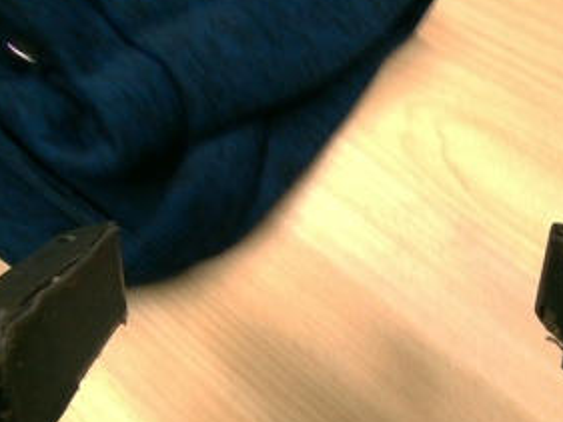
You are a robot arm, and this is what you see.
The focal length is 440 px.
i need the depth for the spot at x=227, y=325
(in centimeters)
13.8

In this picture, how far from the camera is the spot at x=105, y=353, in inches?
5.3

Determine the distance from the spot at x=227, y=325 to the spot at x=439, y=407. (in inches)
2.7

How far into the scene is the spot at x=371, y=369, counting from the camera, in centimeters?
13.1

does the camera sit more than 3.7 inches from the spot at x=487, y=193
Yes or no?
yes

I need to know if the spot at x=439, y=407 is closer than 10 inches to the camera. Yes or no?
yes

